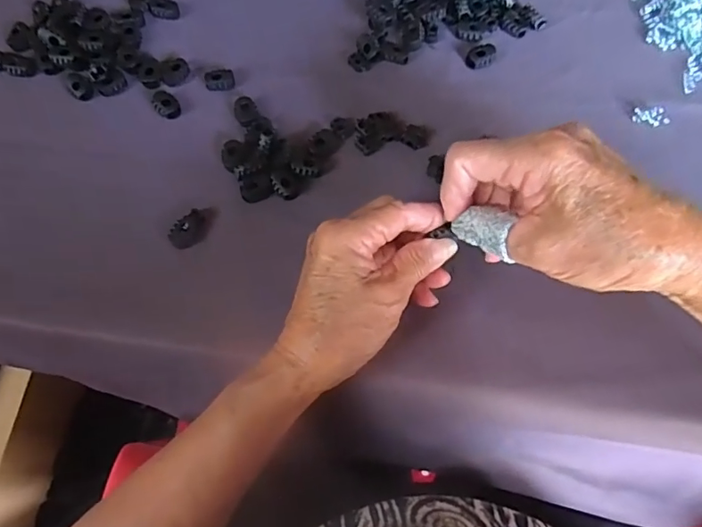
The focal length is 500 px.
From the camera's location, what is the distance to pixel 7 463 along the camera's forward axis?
0.602 metres

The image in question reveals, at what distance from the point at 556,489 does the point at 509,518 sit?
59mm

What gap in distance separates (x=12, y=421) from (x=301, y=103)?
55.7cm

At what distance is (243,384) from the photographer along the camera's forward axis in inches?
10.14

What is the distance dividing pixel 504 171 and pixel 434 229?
6.0cm

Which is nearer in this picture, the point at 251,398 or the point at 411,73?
the point at 251,398

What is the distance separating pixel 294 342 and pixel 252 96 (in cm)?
21.1

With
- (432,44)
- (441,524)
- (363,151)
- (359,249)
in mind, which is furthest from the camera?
(432,44)

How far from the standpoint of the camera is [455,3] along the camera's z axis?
15.71 inches

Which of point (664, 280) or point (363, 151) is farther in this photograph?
point (363, 151)

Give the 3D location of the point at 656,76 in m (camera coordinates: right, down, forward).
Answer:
(0.230, -0.142, 0.404)

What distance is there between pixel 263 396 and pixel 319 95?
0.237m

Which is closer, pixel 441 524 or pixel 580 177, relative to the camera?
pixel 580 177

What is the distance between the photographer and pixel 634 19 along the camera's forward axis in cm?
42.1

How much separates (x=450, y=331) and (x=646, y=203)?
13.3 centimetres

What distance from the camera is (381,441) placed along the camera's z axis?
1.153 feet

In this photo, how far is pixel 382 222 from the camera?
28.0 centimetres

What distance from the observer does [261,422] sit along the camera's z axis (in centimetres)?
25.7

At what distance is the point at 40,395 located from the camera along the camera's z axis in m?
0.657

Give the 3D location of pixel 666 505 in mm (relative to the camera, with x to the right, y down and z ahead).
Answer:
(206, 159, 351)

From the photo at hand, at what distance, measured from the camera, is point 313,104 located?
1.255ft

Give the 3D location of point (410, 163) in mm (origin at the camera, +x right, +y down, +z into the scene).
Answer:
(42, -72, 369)

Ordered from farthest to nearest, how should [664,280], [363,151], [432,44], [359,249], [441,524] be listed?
[432,44] → [363,151] → [441,524] → [359,249] → [664,280]
